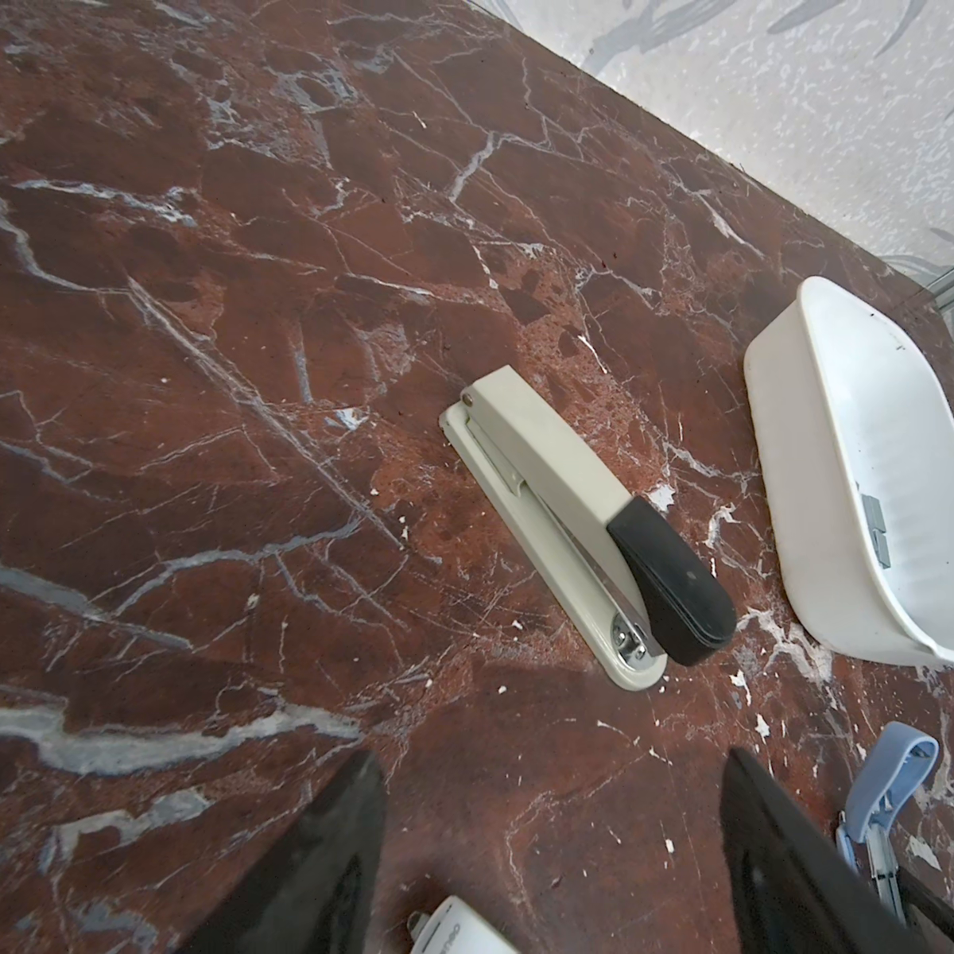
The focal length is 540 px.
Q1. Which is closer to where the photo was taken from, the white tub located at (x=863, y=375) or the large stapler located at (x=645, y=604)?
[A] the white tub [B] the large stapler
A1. [B] the large stapler

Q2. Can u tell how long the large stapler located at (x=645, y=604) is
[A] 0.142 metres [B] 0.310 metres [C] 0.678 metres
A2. [A] 0.142 metres

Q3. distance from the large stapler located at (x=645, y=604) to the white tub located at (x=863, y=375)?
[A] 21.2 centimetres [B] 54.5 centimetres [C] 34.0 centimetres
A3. [C] 34.0 centimetres

